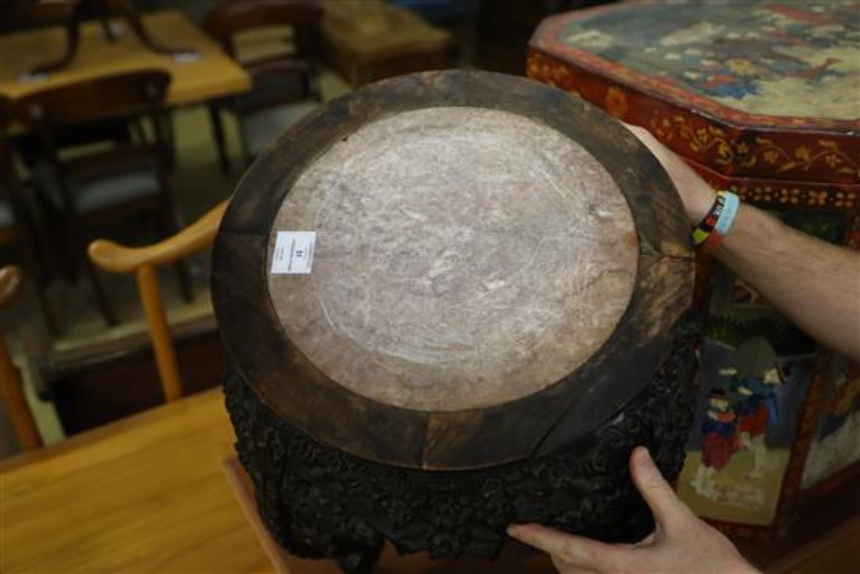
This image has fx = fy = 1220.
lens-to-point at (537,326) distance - 102.1 cm
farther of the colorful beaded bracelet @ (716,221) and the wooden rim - The colorful beaded bracelet
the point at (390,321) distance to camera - 103.9 cm
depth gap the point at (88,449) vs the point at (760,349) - 27.3 cm
